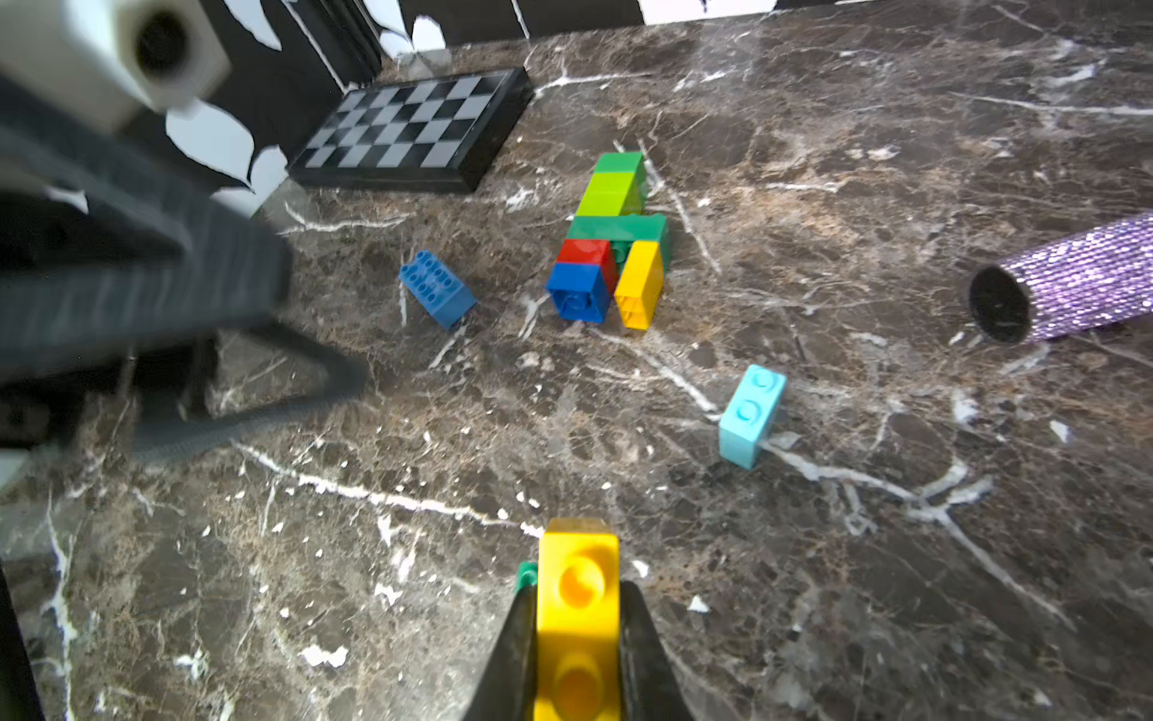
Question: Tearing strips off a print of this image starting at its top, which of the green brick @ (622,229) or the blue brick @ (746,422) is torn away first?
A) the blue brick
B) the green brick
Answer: B)

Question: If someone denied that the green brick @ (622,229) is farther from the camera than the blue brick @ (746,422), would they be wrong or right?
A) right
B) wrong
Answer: B)

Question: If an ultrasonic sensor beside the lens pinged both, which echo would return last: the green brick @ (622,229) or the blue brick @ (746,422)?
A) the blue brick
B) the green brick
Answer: B)

